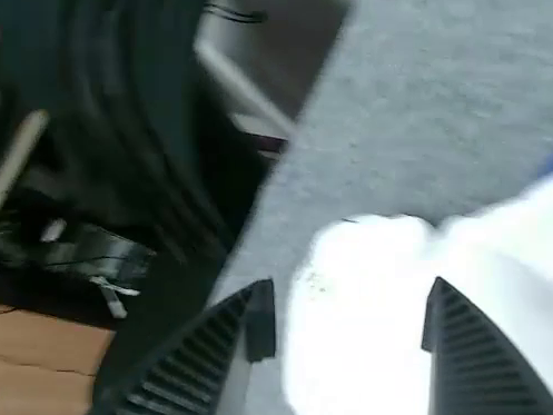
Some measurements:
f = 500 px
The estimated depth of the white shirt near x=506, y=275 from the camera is 18.7 centimeters.
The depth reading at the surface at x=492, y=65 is 35.2 centimeters.
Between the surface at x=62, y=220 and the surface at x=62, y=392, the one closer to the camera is the surface at x=62, y=392.
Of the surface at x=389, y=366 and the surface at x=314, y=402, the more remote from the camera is the surface at x=314, y=402.
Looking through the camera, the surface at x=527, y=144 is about 31.3 centimeters away.
